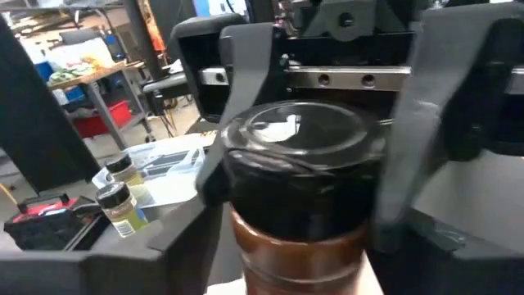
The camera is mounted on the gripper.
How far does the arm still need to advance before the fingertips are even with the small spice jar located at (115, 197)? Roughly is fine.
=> 24 cm
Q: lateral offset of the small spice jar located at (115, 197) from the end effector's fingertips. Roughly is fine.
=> 23 cm left
